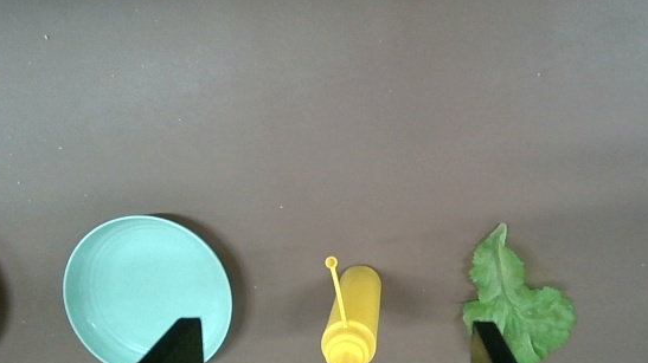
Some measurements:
Prompt: When the gripper slides sideways to push the green lettuce leaf, which side of the gripper trails, left or right, from the camera's view?
[A] left [B] right
Response: A

Prompt: If a gripper meant to grasp the rightmost of the yellow squeeze bottle at pixel (348, 341) or the green lettuce leaf in the image slipped onto the other one, which did it end up grasping?
[A] the yellow squeeze bottle [B] the green lettuce leaf
Response: A

